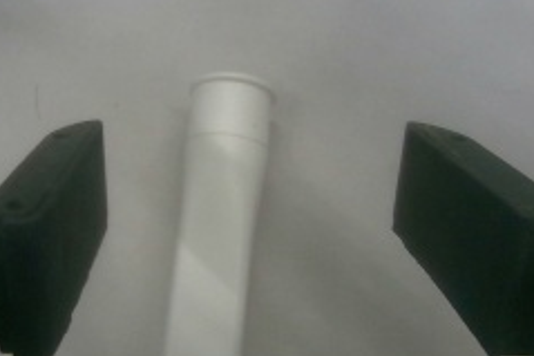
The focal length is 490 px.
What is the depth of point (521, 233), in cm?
6.6
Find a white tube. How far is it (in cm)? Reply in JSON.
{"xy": [229, 122], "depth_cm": 13.4}
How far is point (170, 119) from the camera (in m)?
0.16
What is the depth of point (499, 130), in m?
0.15
